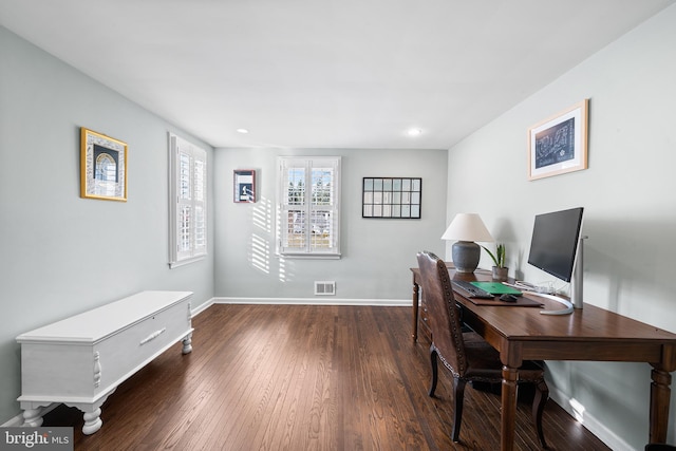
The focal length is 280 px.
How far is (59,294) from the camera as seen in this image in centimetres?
192

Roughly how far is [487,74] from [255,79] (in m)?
1.72

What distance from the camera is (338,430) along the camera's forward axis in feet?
5.63

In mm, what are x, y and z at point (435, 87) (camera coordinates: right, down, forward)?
(779, -1103, 2203)

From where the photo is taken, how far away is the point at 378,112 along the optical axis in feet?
8.96

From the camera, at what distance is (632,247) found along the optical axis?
1.53m

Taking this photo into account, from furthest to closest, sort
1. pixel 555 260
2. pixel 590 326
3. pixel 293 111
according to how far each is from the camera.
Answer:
pixel 293 111 > pixel 555 260 > pixel 590 326

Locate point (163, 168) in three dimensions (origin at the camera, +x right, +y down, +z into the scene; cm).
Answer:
(-194, -63, 307)

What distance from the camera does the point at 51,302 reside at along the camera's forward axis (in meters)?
1.86

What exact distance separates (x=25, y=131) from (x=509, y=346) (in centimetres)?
298

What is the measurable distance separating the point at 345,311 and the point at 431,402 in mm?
2030

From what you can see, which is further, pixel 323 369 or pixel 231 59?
pixel 323 369

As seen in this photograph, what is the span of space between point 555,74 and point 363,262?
300 cm

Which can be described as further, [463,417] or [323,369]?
[323,369]

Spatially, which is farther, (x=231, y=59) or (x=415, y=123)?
(x=415, y=123)

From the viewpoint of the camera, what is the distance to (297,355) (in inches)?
104

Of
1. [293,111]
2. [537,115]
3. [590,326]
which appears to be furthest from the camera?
[293,111]

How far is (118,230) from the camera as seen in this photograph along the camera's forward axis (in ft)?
8.02

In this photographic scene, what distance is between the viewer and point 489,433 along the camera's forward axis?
5.61 feet

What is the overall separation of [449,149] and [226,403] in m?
4.05

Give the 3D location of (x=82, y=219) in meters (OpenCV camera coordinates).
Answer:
(-1.93, -0.05, 2.09)

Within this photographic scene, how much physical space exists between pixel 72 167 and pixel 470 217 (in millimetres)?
3267

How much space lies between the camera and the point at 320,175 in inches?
163
